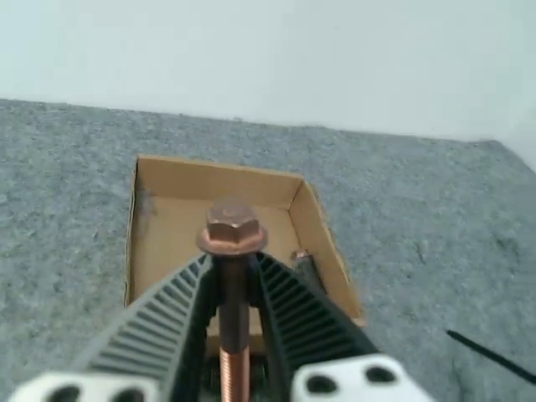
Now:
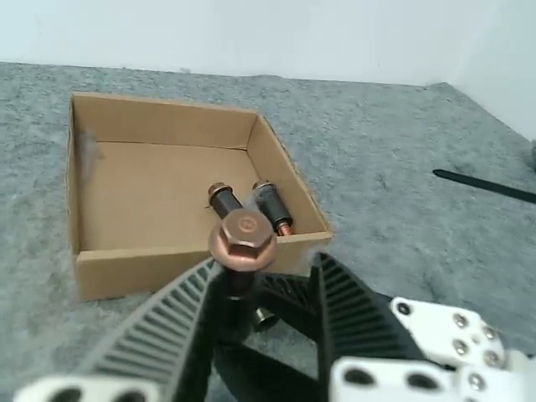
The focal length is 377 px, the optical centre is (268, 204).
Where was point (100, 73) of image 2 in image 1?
[160, 119]
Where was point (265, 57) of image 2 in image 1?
[316, 106]
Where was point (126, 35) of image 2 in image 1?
[188, 83]
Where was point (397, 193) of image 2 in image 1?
[434, 266]
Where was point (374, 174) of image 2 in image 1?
[412, 243]
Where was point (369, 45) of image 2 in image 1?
[421, 100]
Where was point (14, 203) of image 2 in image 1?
[76, 257]
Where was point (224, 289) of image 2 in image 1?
on the gripper
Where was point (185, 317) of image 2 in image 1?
on the gripper
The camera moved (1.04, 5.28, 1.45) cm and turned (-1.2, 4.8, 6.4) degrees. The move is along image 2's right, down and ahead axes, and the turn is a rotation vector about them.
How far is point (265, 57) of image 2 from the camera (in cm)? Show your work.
In image 1: (316, 106)
Lens distortion: small
Corrected for the turn = (316, 106) rotated by (1.2, -4.8, -6.4) degrees = (273, 95)
Disparity in y = 95 - 57 = 38 px
Pixels from centre = 95 - 204 = -109 px
Depth = (focal length · move down - pixels from centre · move ahead) / disparity = (377 · 5.28 - (-109) · 1.45) / 38 = (1990.56 - (-158.05)) / 38 = 2148.61 / 38 = 56.5 cm
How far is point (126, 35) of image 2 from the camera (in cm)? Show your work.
In image 1: (188, 83)
Lens distortion: small
Corrected for the turn = (188, 83) rotated by (1.2, -4.8, -6.4) degrees = (140, 83)
Disparity in y = 83 - 35 = 48 px
Pixels from centre = 83 - 204 = -121 px
Depth = (focal length · move down - pixels from centre · move ahead) / disparity = (377 · 5.28 - (-121) · 1.45) / 48 = (1990.56 - (-175.45)) / 48 = 2166.01 / 48 = 45.1 cm
